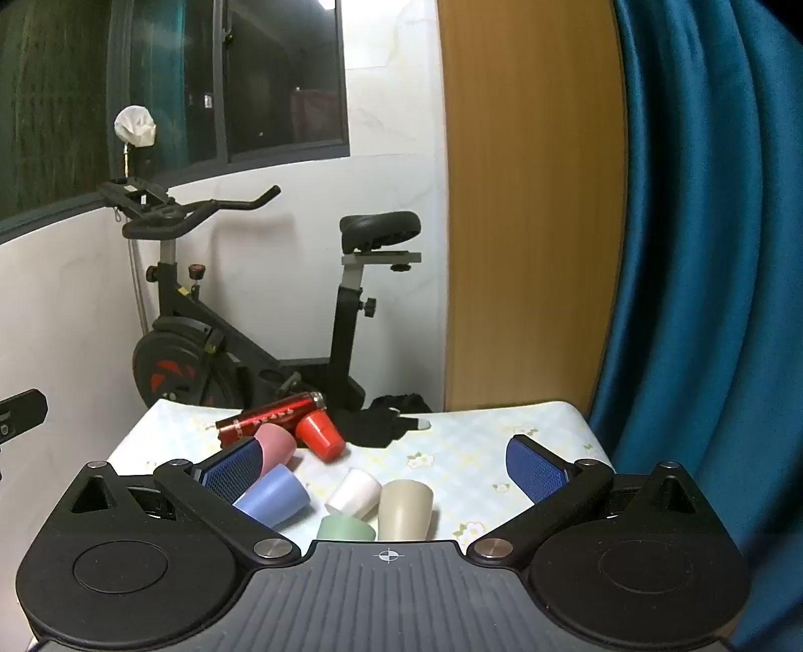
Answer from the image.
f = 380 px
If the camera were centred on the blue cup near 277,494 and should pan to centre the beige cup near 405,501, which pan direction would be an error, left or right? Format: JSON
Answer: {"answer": "left"}
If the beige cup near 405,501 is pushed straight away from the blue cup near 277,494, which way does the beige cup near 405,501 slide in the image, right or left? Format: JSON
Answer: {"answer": "right"}
